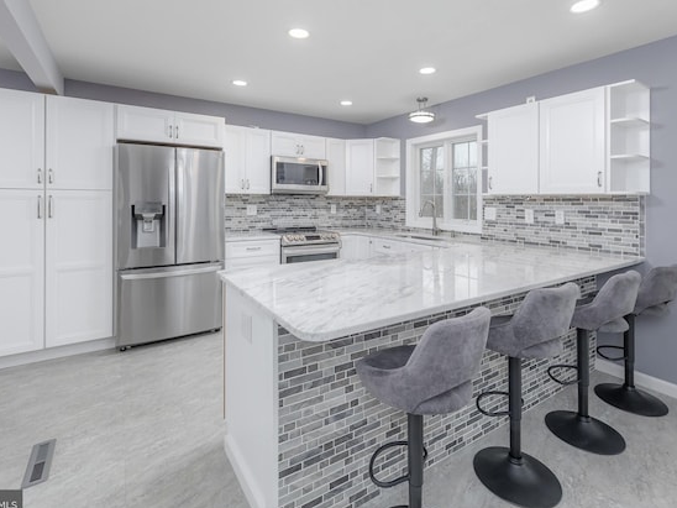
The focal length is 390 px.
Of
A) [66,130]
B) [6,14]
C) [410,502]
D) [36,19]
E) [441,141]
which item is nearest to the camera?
[410,502]

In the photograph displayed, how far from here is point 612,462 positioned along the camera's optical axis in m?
2.03

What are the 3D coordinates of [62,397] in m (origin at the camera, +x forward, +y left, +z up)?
(2.62, 1.88, -0.97)

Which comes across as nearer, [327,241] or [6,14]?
[6,14]

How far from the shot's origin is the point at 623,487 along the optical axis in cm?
185

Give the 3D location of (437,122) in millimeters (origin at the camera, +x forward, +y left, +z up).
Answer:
(4527, -1144, 1510)

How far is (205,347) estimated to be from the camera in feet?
11.7

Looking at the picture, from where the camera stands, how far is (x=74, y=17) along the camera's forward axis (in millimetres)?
2475

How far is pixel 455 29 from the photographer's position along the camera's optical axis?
2.62 m

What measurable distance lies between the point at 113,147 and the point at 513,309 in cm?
343

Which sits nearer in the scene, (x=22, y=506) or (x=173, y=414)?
(x=22, y=506)

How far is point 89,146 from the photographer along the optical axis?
3.30 meters

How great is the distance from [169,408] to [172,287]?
1361 millimetres

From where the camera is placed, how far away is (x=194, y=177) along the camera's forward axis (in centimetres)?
364

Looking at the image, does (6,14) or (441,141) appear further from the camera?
(441,141)

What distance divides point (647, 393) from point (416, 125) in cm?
351

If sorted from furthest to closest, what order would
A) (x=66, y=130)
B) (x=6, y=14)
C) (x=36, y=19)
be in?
1. (x=66, y=130)
2. (x=36, y=19)
3. (x=6, y=14)

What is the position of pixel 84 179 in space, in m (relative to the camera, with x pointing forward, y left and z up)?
(3.29, 2.16, 0.63)

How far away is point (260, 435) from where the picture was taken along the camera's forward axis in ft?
5.29

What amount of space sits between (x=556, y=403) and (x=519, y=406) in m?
1.00

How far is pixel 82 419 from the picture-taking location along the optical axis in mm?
2354

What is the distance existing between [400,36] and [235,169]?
2392mm

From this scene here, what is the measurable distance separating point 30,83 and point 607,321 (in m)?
4.84
